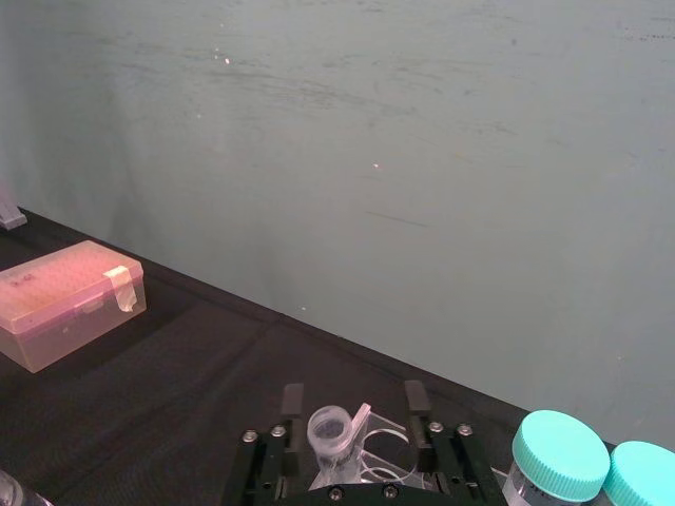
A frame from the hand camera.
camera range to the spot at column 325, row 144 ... 0.713m
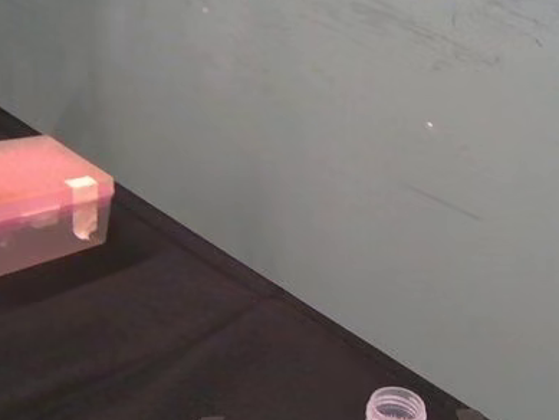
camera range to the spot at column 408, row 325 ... 0.782m
